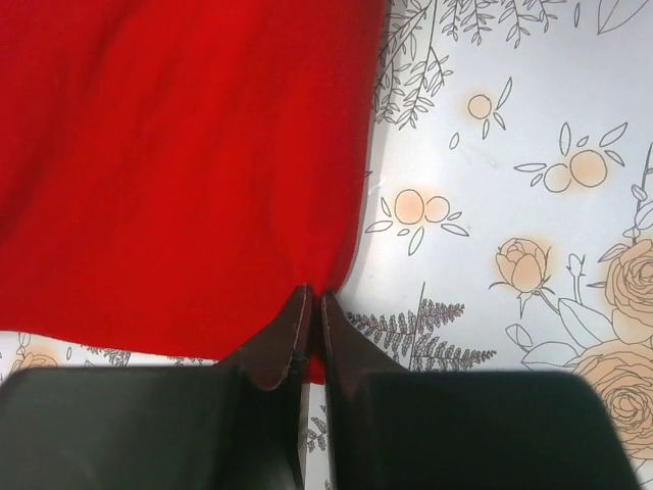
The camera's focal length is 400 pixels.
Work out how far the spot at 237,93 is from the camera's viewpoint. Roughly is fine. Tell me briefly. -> Relative to the camera, the spot at 237,93 sits at a depth of 15cm.
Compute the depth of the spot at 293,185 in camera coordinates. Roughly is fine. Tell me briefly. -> The camera is separated from the spot at 293,185 by 15cm.
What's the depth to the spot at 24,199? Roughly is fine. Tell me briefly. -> In camera coordinates, the spot at 24,199 has a depth of 17cm.
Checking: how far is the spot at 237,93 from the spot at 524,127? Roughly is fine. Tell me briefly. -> A string stretched from the spot at 237,93 to the spot at 524,127 would measure 10cm.
